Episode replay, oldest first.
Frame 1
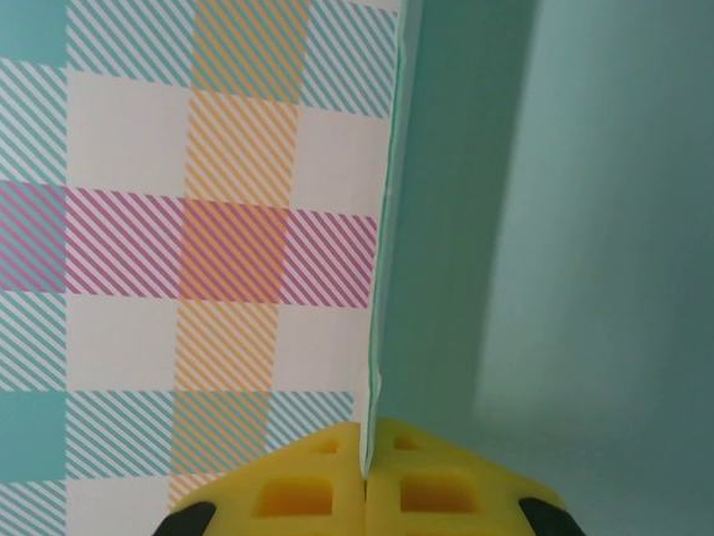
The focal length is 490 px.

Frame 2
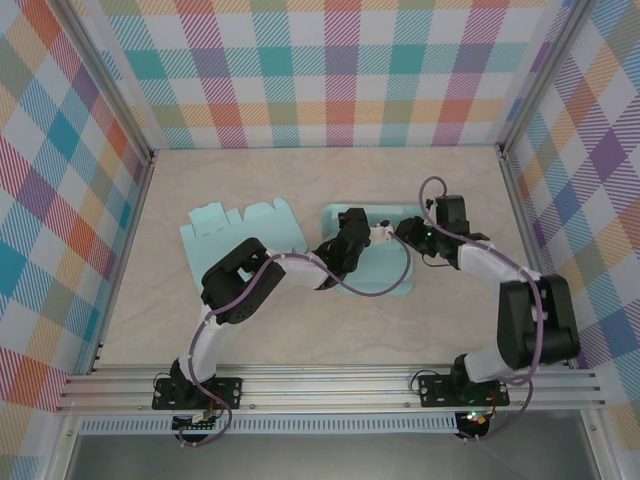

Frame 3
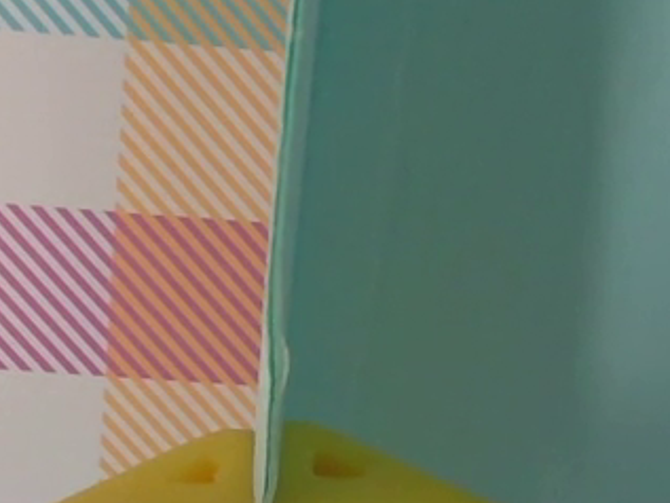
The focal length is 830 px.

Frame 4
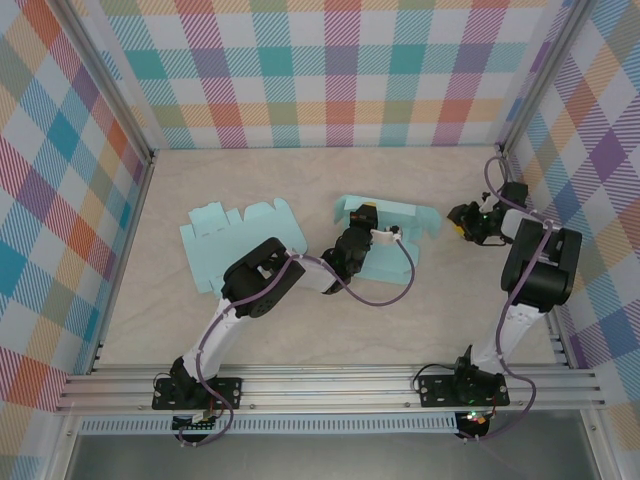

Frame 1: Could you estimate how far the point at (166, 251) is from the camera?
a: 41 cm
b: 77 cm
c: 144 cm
a
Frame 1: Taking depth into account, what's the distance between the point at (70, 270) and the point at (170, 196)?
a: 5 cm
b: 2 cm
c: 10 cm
c
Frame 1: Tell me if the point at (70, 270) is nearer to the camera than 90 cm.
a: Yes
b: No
a
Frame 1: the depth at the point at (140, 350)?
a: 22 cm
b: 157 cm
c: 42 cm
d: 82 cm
c
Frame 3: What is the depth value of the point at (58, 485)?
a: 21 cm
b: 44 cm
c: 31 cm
b
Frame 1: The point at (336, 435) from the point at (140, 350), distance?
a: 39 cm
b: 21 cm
a
